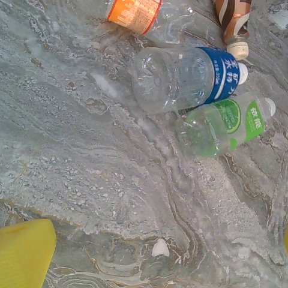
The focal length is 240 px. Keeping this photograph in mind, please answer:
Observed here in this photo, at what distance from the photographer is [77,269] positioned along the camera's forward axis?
0.202 meters

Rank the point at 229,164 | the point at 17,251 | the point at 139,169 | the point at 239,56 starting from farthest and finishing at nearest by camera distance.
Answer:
the point at 239,56
the point at 229,164
the point at 139,169
the point at 17,251

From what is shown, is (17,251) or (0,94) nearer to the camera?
(17,251)

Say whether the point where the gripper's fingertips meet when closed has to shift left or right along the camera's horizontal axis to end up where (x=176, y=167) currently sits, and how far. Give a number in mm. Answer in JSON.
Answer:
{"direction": "right", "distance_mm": 28}

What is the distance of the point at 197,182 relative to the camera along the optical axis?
0.929 ft

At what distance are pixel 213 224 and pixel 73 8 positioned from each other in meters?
0.288

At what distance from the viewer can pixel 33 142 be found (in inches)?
8.10

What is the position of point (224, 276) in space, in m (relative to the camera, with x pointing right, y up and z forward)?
(0.098, -0.161, 0.276)

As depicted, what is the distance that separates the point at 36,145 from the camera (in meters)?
0.207

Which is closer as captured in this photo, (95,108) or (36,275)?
(36,275)

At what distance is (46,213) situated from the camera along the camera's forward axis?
0.656ft

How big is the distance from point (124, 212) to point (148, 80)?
130 millimetres

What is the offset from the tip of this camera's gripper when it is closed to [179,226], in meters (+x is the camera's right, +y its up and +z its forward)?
(0.029, -0.057, 0.167)

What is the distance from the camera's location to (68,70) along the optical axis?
233mm

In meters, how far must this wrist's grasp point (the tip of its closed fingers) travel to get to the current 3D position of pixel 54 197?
0.142

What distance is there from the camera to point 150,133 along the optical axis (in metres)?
0.265

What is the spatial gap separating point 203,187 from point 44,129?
0.188m

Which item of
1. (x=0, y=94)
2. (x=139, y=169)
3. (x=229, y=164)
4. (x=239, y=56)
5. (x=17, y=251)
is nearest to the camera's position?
(x=17, y=251)

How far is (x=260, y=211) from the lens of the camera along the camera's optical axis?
33.1cm

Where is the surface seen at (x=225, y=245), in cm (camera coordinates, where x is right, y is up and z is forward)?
(10.2, -12.8, 28.6)

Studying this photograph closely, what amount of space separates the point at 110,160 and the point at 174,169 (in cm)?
7.7

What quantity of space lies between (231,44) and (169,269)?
0.318m

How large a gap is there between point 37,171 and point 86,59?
12.1 centimetres

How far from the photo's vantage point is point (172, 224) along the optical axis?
25.5cm

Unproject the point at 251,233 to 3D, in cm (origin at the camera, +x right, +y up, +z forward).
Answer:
(15.0, -12.5, 31.3)

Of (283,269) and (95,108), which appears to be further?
(283,269)

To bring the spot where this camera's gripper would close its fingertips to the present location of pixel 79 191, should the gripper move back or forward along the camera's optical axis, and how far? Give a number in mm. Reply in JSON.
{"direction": "forward", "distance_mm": 123}
